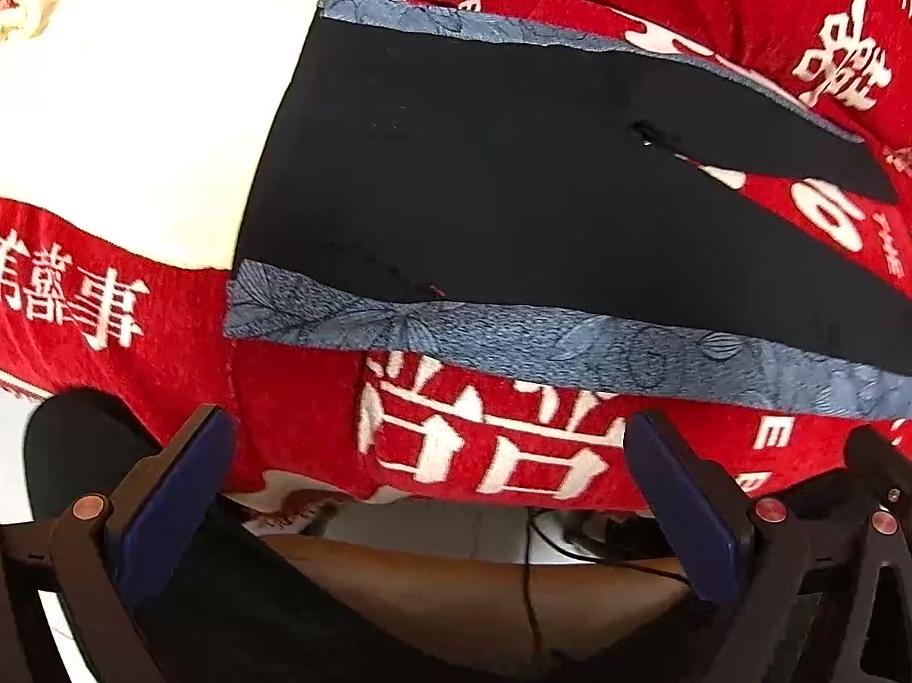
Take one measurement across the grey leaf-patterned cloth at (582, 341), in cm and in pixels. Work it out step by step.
True size ≈ 4.8 cm
Edge pixels: (576, 387), (587, 314)
Size in the image = √((587 − 576)² + (387 − 314)²) = 74 px
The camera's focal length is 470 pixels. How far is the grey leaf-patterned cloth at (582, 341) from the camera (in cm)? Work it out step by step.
Depth = focal length × true size / size in the image = 470 × 4.8 / 74 = 30.5 cm
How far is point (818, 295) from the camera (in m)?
0.323
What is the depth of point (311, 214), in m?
0.319
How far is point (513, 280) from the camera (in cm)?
30.2
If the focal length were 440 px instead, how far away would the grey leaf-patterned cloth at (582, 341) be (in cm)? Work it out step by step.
Depth = focal length × true size / size in the image = 440 × 4.8 / 74 = 28.5 cm
